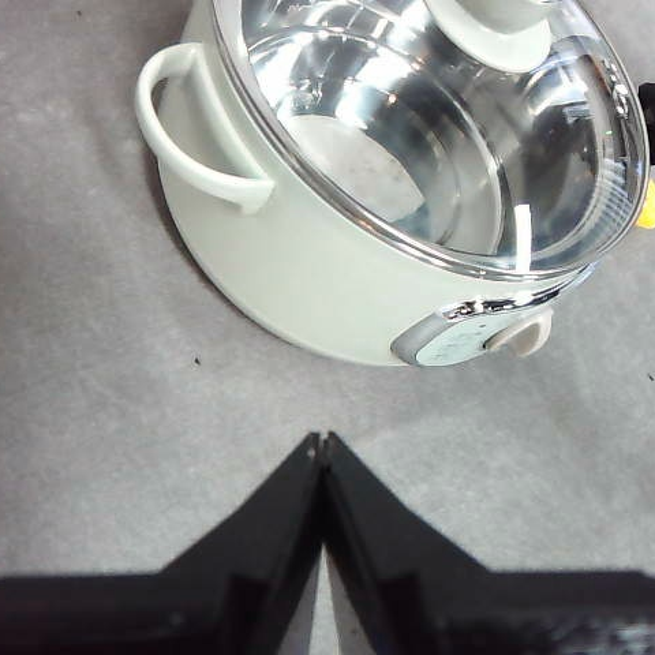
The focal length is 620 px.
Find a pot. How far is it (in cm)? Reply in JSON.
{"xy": [285, 273], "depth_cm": 29.0}
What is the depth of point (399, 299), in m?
0.279
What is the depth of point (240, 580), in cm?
6.1
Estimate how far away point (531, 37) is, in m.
0.268
